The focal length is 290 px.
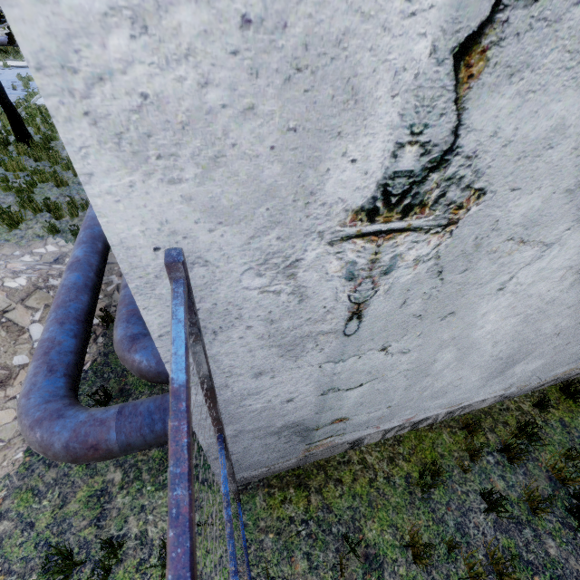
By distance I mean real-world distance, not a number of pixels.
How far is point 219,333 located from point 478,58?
161cm

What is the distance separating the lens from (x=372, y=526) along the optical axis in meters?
3.73

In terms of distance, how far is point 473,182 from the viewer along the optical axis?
1394mm

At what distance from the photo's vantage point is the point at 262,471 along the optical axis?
381 centimetres

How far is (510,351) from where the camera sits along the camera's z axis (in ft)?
10.8

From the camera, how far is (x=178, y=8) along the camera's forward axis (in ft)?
2.37

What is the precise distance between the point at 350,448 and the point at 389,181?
4.16 metres

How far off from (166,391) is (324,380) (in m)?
3.50

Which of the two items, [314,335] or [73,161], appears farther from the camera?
[314,335]

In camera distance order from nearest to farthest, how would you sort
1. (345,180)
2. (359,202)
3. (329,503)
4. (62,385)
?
(345,180) → (359,202) → (62,385) → (329,503)

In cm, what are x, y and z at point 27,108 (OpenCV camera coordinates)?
(-1269, -879, 1402)

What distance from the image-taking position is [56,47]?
708 millimetres

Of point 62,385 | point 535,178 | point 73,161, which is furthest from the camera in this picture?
point 62,385

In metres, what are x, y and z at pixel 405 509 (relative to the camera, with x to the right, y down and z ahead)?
(1.54, 2.94, 3.88)

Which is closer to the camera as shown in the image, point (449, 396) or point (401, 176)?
point (401, 176)

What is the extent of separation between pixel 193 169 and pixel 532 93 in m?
1.36

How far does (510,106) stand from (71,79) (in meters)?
1.53

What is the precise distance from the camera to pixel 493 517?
387 centimetres

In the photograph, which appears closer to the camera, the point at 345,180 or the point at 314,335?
the point at 345,180

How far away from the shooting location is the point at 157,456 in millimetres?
4152

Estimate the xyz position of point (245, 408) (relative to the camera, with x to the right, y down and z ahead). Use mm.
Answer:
(-367, 967, 2371)

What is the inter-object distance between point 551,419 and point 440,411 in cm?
225

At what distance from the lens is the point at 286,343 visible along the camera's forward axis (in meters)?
1.89
